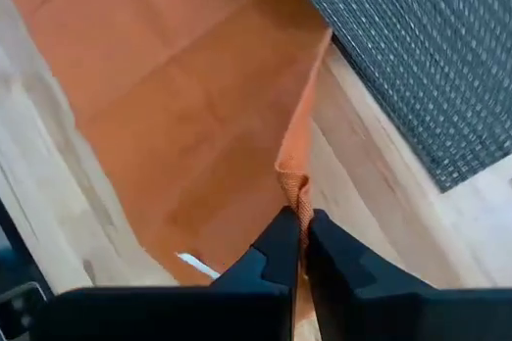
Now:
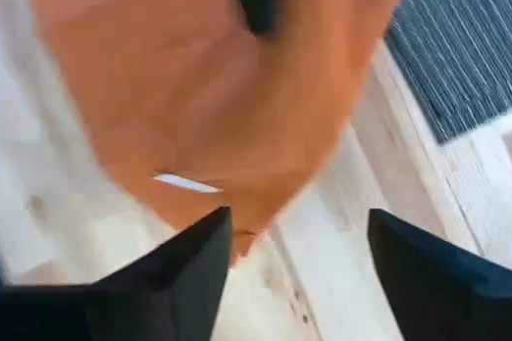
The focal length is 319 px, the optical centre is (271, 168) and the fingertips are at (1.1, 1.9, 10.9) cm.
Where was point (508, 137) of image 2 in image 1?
out of view
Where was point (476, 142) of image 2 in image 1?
[482, 187]
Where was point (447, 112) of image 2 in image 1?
[446, 159]
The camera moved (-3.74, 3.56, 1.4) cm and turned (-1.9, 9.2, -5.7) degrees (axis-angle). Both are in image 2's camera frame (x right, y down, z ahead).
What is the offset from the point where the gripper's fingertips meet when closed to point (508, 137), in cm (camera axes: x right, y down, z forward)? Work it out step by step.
Same point in image 1: out of view, so can't triangulate
Estimated depth ≈ 21.4 cm
Right of the camera ≈ 16.1 cm
Down from the camera ≈ -2.1 cm
From the fingertips = (right, down, depth) − fingertips = (16.1, -2.1, 21.4) − (1.1, 1.9, 10.9) = (15.0, -4.0, 10.5) cm
Between the fingers? no
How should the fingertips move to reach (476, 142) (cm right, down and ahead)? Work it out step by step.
Same point in image 1: (482, 187)
Lens distortion: small
Without the rotation = (482, 187) rotated by (1.9, -9.2, 5.7) degrees = (413, 192)
Parallax in x = 413 − 476 = -63 px
Pixels from centre = 413 − 271 = 142 px
Depth = (focal length × move right − pixels from centre × move ahead) ÷ parallax = (319 × (-3.74) − 142 × 1.4) ÷ (-63) = (-1193.06 − 198.8) ÷ (-63) = -1391.86 ÷ (-63) = 22.1 cm
Right of the camera = (x − centre x) × depth ÷ focal length = (476 − 271) × 22.1 ÷ 319 = 14.2 cm
Down from the camera = (y − centre y) × depth ÷ focal length = (142 − 168) × 22.1 ÷ 319 = -1.8 cm
From the fingertips = (right, down, depth) − fingertips = (14.2, -1.8, 22.1) − (1.1, 1.9, 10.9) = (13.1, -3.7, 11.2) cm
Between the fingers? no
